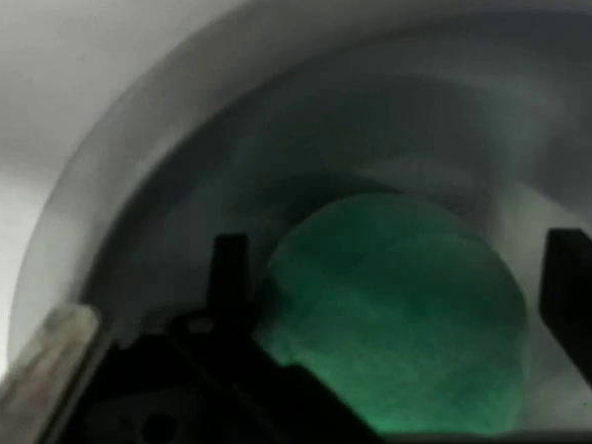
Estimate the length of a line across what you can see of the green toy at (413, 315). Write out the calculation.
Physical span: about 4.9 cm
Edge pixels: (259, 307), (529, 321)
Span in the image = sqrt((529 - 259)^2 + (321 - 307)^2) = 270 px
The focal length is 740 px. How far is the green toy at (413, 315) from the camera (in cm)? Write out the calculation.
Distance = focal length * physical span / span in the image = 740 * 4.9 / 270 = 13.4 cm
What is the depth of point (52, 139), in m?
0.132
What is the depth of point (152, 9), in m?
0.123
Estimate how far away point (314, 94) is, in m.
0.135
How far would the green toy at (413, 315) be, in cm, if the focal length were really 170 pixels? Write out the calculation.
Distance = focal length * physical span / span in the image = 170 * 4.9 / 270 = 3.1 cm
